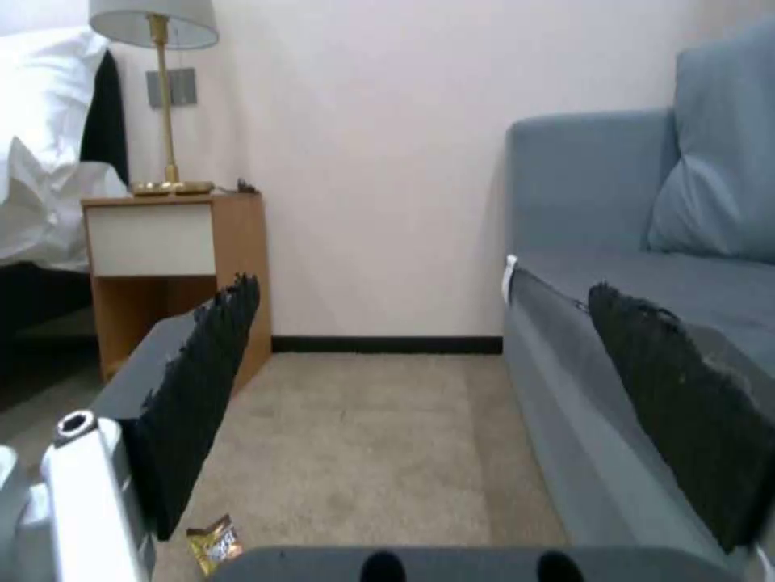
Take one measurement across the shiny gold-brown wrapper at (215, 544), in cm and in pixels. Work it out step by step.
Physical size ≈ 7.2 cm
Endpoints: (194, 553), (237, 536)
Apparent size = √((237 - 194)² + (553 - 536)²) = 46 px
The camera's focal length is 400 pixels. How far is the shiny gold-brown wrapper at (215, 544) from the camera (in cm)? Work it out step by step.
Depth = focal length × physical size / apparent size = 400 × 7.2 / 46 = 62.6 cm
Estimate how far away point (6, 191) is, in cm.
84.9
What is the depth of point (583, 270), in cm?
79.8
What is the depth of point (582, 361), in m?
0.514
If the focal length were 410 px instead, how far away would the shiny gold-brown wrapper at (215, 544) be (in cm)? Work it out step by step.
Depth = focal length × physical size / apparent size = 410 × 7.2 / 46 = 64.2 cm
